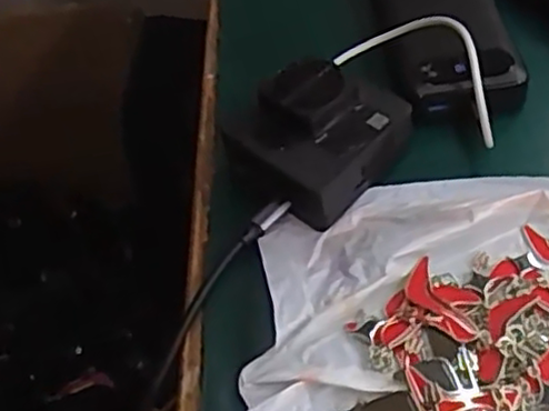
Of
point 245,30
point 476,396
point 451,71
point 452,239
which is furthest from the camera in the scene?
point 245,30

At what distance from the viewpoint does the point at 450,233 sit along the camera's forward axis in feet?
1.138

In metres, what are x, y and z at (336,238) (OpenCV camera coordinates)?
(0.032, 0.016, 0.374)

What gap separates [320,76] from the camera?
383 millimetres

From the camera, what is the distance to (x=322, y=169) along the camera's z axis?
362 millimetres

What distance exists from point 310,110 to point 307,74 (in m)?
0.023

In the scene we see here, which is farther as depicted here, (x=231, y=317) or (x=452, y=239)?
(x=231, y=317)

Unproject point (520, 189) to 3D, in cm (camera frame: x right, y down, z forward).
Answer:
(12.5, -0.7, 36.1)

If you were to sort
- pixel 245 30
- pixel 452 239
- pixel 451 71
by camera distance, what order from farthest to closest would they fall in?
pixel 245 30 → pixel 451 71 → pixel 452 239

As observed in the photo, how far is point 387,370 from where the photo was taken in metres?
0.327

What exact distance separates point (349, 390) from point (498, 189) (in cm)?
12.5

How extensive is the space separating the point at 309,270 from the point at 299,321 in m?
0.038

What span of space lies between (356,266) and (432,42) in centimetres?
14.2

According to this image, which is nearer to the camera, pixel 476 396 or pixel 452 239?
pixel 476 396

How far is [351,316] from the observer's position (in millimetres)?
340

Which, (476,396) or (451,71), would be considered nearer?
(476,396)

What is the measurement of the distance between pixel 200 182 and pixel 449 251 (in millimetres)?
143

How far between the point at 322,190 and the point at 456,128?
0.339ft

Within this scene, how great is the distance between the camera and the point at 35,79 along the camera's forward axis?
92.6cm

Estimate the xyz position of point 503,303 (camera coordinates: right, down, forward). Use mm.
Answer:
(104, 45, 329)

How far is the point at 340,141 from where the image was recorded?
0.372m

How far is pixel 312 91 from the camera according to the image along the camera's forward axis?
37.7 centimetres

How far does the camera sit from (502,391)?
0.301 metres
